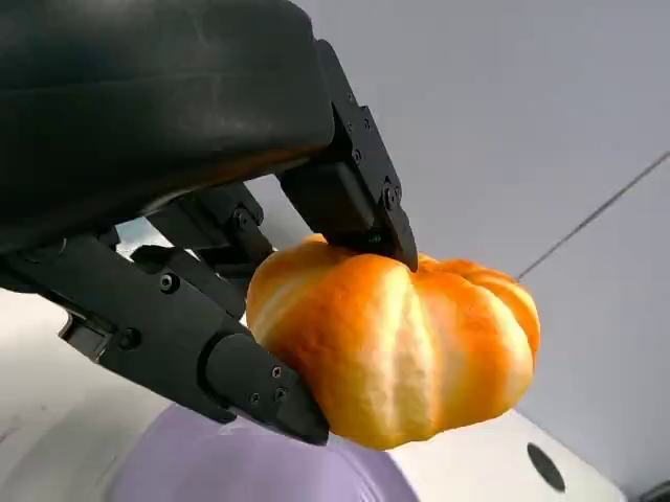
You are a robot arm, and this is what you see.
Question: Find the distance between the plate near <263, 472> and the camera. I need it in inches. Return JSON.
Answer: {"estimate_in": 9.4}

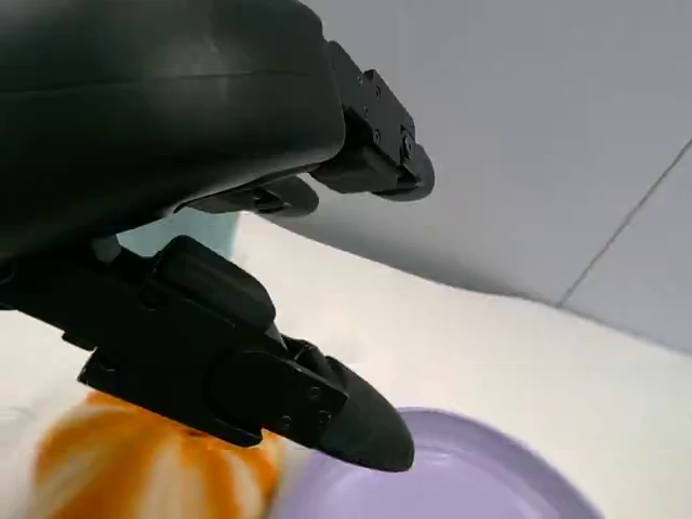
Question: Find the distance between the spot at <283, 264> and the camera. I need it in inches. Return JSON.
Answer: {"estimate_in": 15.6}

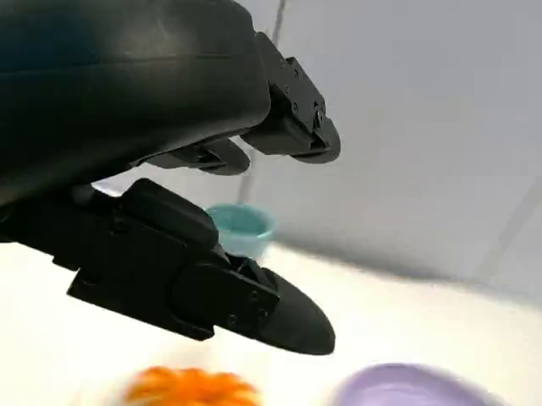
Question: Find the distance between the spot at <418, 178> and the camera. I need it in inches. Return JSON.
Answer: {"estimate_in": 17.0}

